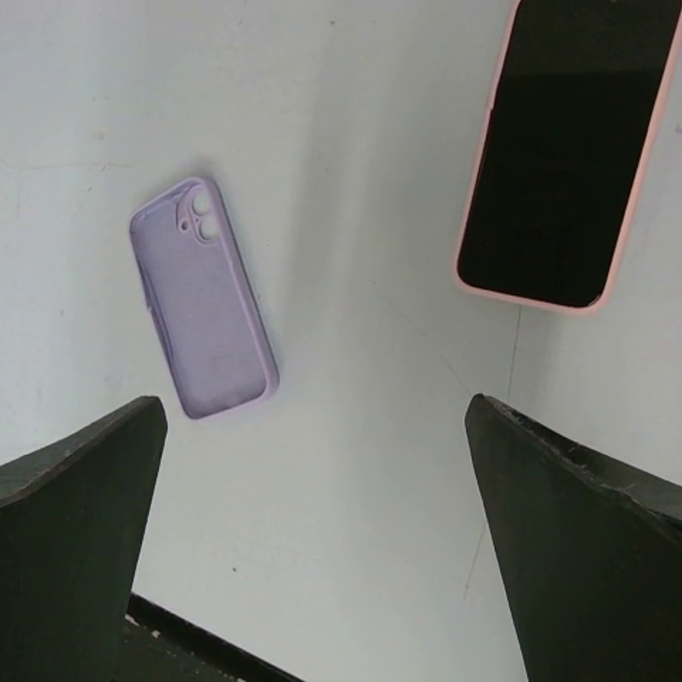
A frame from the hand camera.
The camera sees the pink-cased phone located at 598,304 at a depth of 25.3 cm.
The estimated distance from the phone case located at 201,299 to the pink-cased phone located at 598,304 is 23.9 cm.
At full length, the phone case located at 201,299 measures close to 15.4 cm.
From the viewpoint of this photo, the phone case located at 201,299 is 37.2 cm away.
